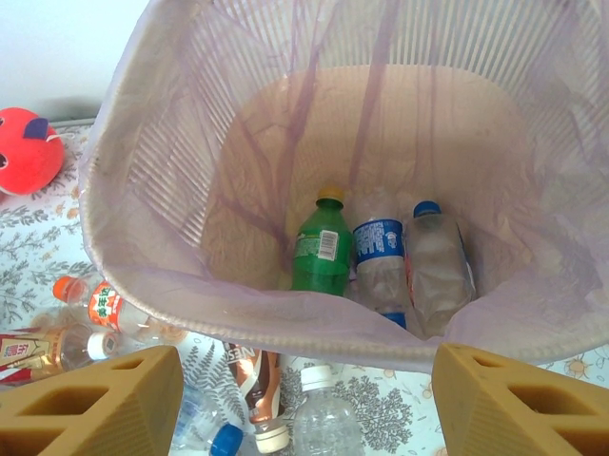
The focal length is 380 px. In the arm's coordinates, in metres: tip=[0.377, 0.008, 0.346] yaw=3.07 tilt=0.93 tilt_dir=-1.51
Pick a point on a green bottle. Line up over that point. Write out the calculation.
Green bottle: at (322, 252)
Going straight down, the gripper lands at: (361, 399)
Offset right in the image: about -0.028 m
Offset up in the image: about 0.139 m
Image right, in the arm's axes = (cos(yaw), sin(yaw)) = (cos(3.07), sin(3.07)) = (-0.997, 0.072)
Image up, in the arm's axes = (-sin(yaw), cos(yaw)) = (-0.072, -0.997)
Move = offset right * image right + offset up * image up = -0.028 * (-0.997, 0.072) + 0.139 * (-0.072, -0.997) = (0.018, -0.141) m
New position = tip + move = (0.377, 0.008) + (0.018, -0.141) = (0.395, -0.133) m
Length of the move = sqrt(0.018^2 + (-0.141)^2) = 0.142 m
Lined up before moving (within 0.02 m)? 0.142 >= 0.02, so no
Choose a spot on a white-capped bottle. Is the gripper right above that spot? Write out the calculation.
White-capped bottle: at (326, 427)
Going straight down, the gripper lands at: (361, 399)
Offset right in the image: about -0.035 m
Offset up in the image: about -0.026 m
Image right, in the arm's axes = (cos(yaw), sin(yaw)) = (cos(3.07), sin(3.07)) = (-0.997, 0.072)
Image up, in the arm's axes = (-sin(yaw), cos(yaw)) = (-0.072, -0.997)
Move = offset right * image right + offset up * image up = -0.035 * (-0.997, 0.072) + (-0.026) * (-0.072, -0.997) = (0.037, 0.023) m
New position = tip + move = (0.377, 0.008) + (0.037, 0.023) = (0.414, 0.031) m
Length of the move = sqrt(0.037^2 + 0.023^2) = 0.044 m
Lined up (within 0.02 m)? 0.044 >= 0.02, so no
